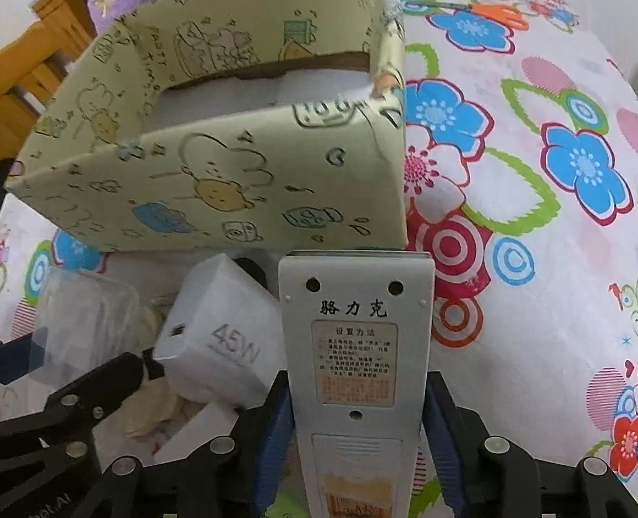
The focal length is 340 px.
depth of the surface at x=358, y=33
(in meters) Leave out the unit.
0.187

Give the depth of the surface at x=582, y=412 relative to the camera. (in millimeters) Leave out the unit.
126

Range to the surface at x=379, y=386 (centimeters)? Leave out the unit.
9.4

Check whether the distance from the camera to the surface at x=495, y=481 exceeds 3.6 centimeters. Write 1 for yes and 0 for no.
1

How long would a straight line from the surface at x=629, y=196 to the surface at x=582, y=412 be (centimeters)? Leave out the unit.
15.8

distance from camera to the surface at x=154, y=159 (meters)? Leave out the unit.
0.101

